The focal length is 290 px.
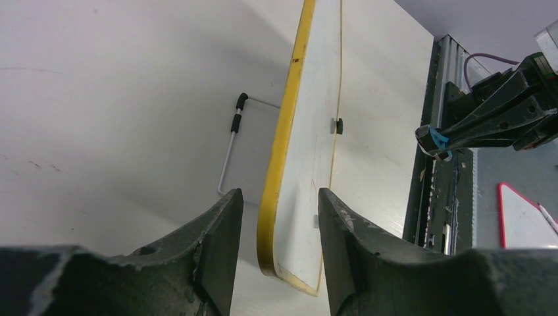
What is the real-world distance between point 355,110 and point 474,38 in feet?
1.86

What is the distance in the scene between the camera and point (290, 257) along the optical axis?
14.4 cm

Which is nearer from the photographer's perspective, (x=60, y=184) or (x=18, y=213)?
(x=18, y=213)

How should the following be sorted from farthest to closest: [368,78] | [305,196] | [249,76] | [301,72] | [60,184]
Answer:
1. [368,78]
2. [249,76]
3. [60,184]
4. [305,196]
5. [301,72]

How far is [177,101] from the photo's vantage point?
0.36 metres

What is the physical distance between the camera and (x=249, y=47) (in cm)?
45.4

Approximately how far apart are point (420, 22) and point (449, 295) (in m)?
0.96

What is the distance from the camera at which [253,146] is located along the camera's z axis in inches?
15.43

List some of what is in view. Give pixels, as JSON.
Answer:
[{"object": "whiteboard", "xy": [309, 131]}]

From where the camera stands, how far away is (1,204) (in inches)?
9.99

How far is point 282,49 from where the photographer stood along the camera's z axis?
0.49m

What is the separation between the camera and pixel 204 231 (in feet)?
0.29

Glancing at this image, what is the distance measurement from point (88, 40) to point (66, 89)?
0.244 ft

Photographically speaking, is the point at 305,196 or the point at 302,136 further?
the point at 305,196

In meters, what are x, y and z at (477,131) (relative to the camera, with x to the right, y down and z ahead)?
(0.216, -0.030, 0.314)

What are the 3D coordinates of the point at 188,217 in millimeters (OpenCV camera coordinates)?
(-107, 66, 321)

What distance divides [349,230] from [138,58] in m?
0.38

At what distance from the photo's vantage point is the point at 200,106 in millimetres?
377
